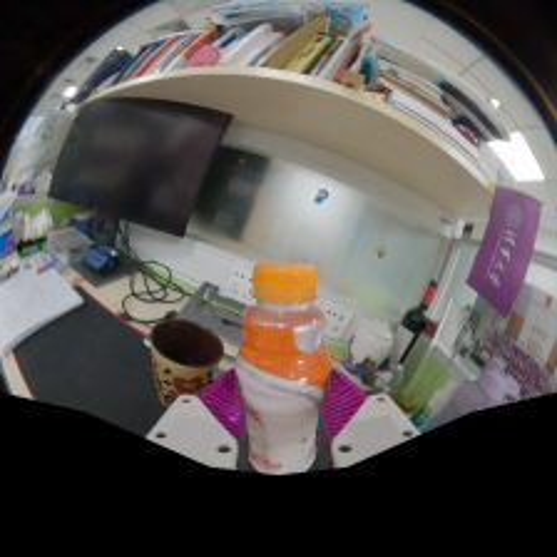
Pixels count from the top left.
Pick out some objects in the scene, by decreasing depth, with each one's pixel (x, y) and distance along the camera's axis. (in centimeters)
1. black cable: [150, 297]; 45.5 cm
2. dark wine bottle: [414, 322]; 44.3 cm
3. brown patterned cup: [185, 354]; 27.0 cm

